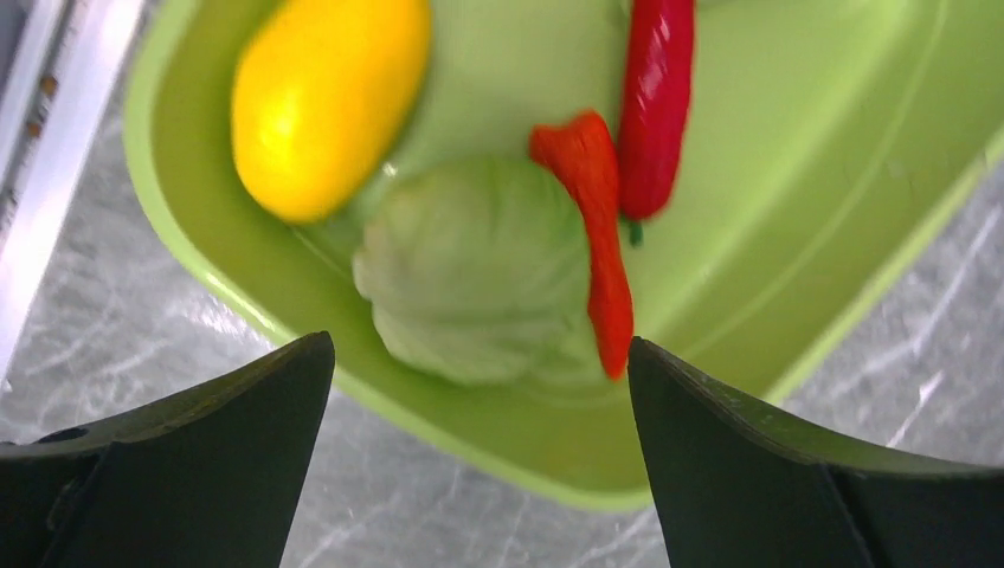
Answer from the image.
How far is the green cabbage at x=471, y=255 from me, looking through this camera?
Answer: 18.6 cm.
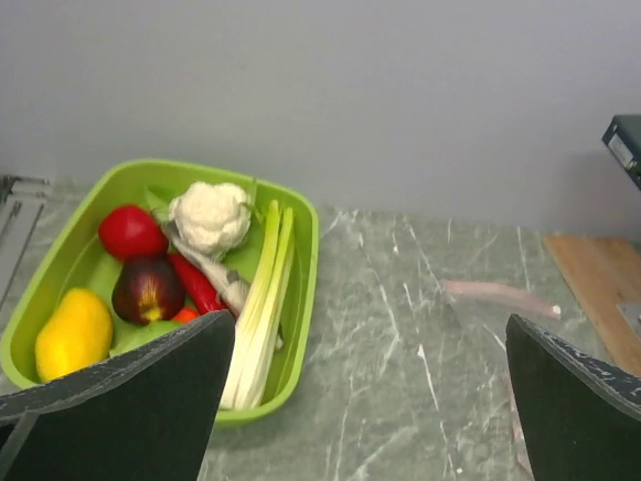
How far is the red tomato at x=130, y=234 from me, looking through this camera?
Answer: 55.6 cm.
